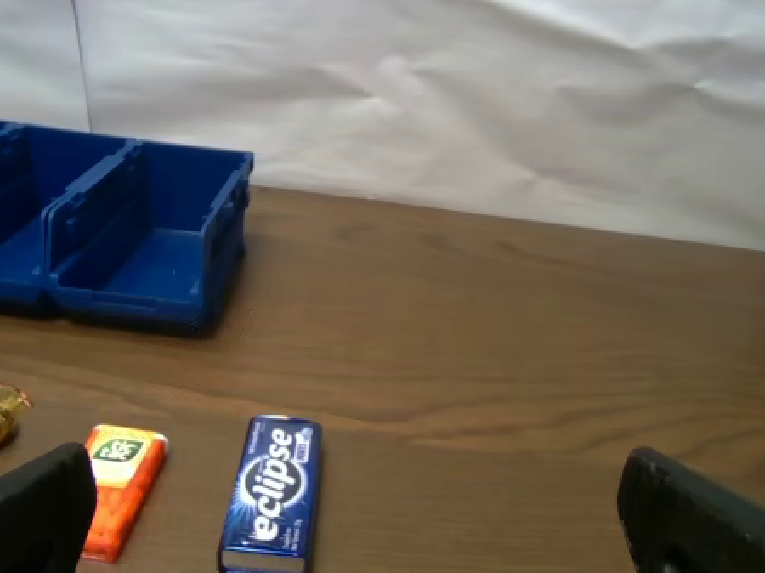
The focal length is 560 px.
Turning the photo upside down by flipping it top to bottom, on which side would the orange box at (119,461) appear, left or right?
a: left
b: right

a

Moving sideways, through which edge could the orange box at (119,461) leave the frame after the shorter trip: right or left?
a: right
b: left

b

